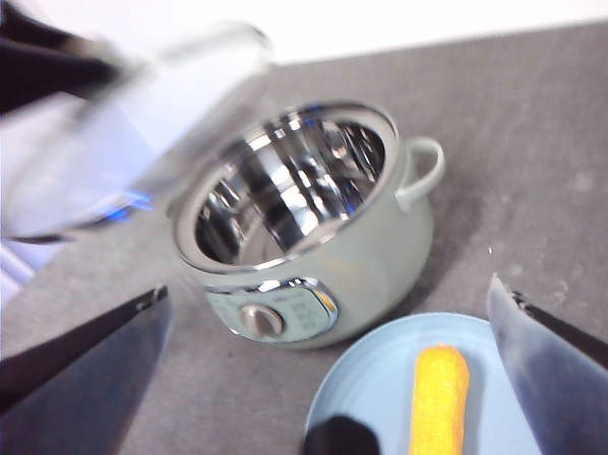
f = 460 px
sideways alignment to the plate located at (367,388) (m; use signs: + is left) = -0.029
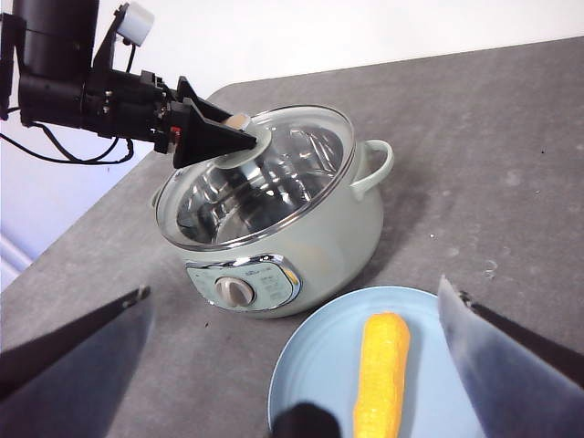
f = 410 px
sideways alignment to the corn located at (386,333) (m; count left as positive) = -0.076
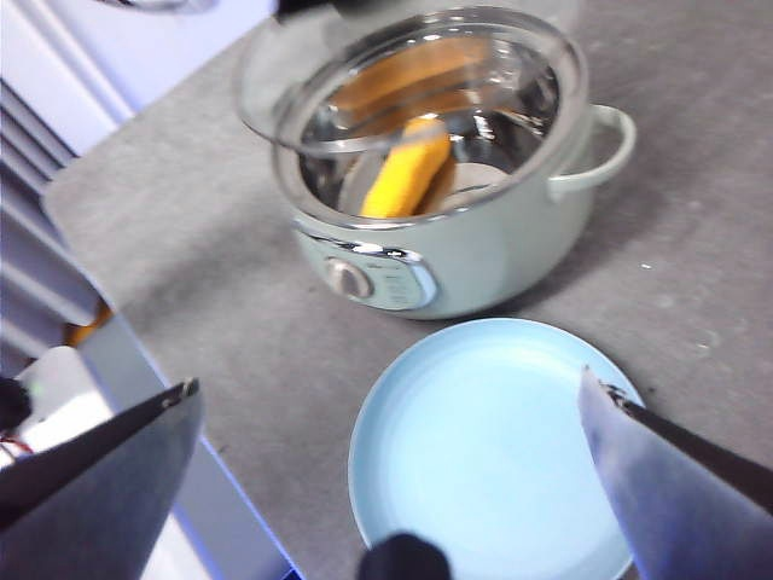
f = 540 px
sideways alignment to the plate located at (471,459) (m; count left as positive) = -0.053
